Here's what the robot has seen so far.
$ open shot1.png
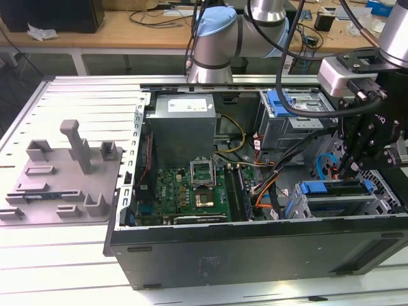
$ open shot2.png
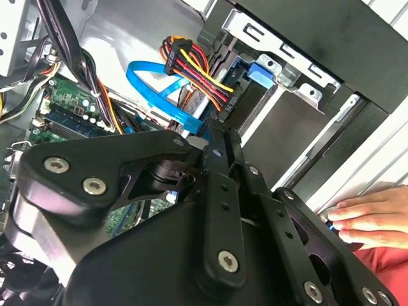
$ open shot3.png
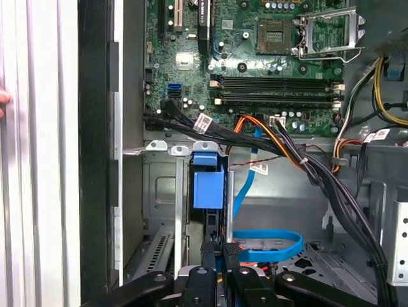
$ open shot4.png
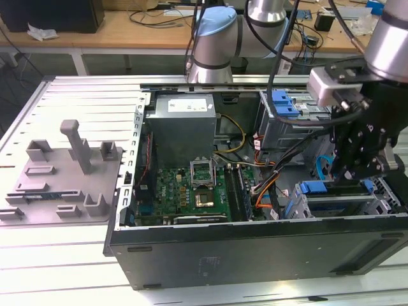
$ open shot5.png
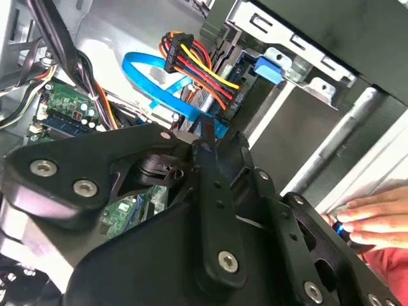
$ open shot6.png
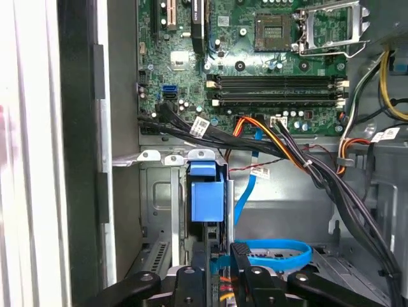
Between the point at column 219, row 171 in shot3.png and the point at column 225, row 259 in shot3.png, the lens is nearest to the point at column 225, row 259 in shot3.png.
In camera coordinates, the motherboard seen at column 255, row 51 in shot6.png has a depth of 29.5 cm.
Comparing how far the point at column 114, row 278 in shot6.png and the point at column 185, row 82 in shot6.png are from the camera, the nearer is the point at column 114, row 278 in shot6.png.
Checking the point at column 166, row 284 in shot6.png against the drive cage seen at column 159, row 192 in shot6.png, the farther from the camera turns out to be the drive cage seen at column 159, row 192 in shot6.png.
